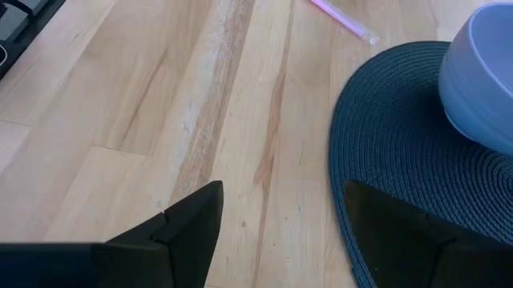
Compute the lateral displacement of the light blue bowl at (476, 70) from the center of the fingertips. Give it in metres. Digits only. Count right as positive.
0.152
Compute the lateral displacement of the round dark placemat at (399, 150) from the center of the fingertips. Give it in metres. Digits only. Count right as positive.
0.119
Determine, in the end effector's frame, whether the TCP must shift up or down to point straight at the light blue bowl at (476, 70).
up
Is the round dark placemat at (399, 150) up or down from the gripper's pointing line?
down
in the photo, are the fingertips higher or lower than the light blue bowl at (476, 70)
lower
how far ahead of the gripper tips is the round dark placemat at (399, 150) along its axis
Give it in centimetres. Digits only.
12.4
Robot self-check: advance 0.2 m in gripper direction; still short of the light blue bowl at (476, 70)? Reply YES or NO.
NO
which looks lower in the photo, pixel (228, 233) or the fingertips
pixel (228, 233)
